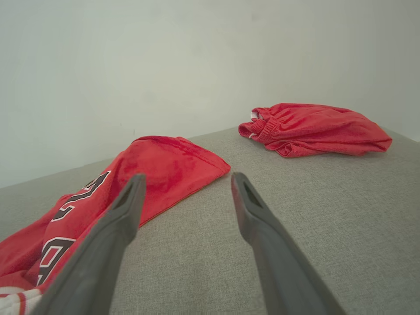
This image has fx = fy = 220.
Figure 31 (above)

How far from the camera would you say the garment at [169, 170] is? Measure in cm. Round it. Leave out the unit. 30
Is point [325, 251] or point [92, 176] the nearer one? point [325, 251]
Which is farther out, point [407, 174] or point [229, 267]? point [407, 174]
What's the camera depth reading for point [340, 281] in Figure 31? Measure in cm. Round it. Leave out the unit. 17
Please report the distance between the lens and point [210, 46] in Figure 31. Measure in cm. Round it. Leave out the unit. 56
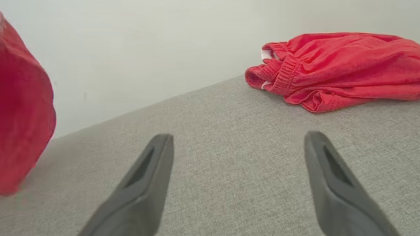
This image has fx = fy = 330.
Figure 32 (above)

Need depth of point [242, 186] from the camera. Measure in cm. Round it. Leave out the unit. 25
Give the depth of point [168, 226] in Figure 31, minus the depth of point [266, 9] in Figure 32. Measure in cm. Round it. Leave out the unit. -36
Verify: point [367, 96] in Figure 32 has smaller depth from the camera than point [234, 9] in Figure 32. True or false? True
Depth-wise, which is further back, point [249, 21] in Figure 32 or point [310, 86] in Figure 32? point [249, 21] in Figure 32
